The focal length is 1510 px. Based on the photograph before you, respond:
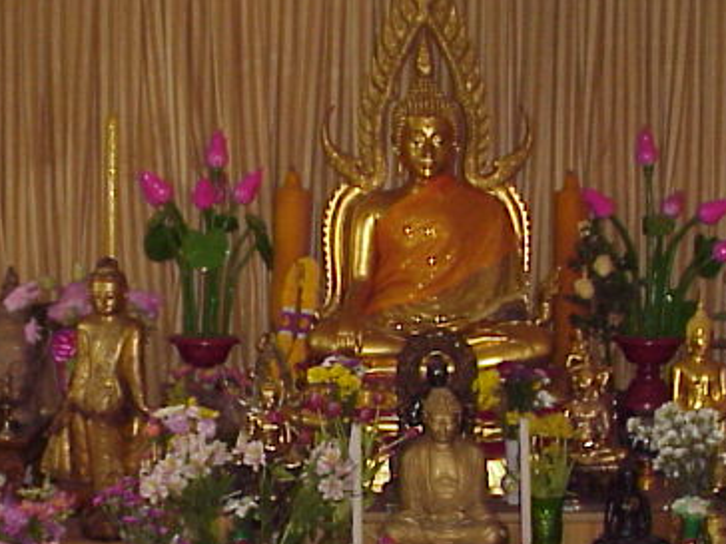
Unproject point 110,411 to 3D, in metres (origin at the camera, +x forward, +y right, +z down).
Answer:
(5.54, -0.93, 0.51)

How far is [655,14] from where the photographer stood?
23.3 feet

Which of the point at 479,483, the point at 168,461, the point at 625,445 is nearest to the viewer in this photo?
the point at 168,461

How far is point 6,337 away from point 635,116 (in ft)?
10.0

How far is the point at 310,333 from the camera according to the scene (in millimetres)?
6406

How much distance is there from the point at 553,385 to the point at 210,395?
4.60ft

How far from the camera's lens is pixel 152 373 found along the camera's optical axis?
22.7 feet

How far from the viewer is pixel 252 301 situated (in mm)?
7161

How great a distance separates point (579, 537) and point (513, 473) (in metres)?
0.34

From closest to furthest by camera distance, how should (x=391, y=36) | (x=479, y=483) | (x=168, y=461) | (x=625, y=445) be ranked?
(x=168, y=461), (x=479, y=483), (x=625, y=445), (x=391, y=36)

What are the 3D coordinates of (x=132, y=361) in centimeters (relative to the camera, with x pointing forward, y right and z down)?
(554, -85, 33)

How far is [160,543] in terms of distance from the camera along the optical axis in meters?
4.37

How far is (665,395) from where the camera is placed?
20.1 ft

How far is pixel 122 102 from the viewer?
7.08 meters

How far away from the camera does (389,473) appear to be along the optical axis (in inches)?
215

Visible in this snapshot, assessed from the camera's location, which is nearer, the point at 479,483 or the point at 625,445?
the point at 479,483

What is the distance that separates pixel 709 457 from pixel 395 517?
1.00 metres

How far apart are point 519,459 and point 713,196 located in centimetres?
274

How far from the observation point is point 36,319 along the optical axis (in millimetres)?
6399

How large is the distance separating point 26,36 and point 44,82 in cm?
22

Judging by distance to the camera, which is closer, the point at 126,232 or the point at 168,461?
the point at 168,461

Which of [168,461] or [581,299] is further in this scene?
[581,299]

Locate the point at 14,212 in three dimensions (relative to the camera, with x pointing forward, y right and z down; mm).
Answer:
(7095, -1633, -281)
